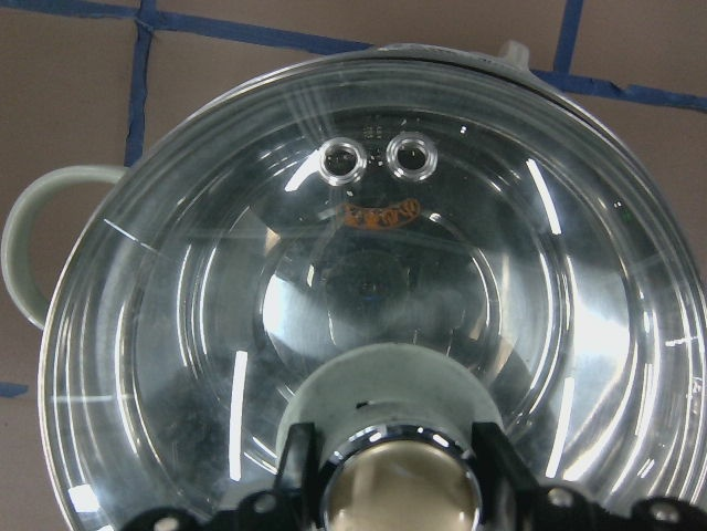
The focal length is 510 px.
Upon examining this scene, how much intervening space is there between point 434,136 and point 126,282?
12.3 centimetres

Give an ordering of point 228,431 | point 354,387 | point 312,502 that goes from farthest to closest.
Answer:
point 228,431 → point 354,387 → point 312,502

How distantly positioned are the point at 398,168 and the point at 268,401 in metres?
0.11

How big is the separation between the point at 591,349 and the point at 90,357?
18.8cm

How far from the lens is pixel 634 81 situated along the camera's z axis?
302 millimetres

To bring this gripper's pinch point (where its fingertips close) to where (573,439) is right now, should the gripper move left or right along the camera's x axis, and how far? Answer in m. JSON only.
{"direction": "right", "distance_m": 0.075}

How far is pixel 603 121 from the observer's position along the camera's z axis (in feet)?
1.00

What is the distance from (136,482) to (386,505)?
10.9cm

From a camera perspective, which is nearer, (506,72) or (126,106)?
(506,72)

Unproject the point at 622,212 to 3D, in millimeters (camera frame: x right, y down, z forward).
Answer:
(94, -18, 180)

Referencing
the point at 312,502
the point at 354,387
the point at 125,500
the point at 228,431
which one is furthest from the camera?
the point at 228,431

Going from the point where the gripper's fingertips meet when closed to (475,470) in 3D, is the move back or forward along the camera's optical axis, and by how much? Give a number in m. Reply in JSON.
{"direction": "back", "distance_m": 0.028}

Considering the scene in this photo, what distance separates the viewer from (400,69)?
170mm

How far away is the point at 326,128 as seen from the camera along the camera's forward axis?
184 millimetres

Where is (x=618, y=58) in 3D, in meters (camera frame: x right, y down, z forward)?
(0.154, -0.122, 0.300)

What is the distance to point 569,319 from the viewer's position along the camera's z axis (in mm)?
204

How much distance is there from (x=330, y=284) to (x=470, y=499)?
100mm

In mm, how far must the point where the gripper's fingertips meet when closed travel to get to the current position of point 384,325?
58

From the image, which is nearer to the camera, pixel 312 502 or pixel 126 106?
pixel 312 502

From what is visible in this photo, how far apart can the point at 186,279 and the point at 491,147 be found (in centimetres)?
12.4

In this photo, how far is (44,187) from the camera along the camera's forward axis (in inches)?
7.47

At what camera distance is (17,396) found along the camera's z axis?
33.3 centimetres

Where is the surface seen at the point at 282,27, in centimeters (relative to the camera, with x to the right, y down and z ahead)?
(-4.2, -13.7, 29.6)

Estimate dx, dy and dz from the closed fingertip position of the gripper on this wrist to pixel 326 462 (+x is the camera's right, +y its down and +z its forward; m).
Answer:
(-0.019, -0.007, -0.028)

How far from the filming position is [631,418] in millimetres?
196

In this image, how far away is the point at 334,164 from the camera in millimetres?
191

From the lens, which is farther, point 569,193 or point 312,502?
point 569,193
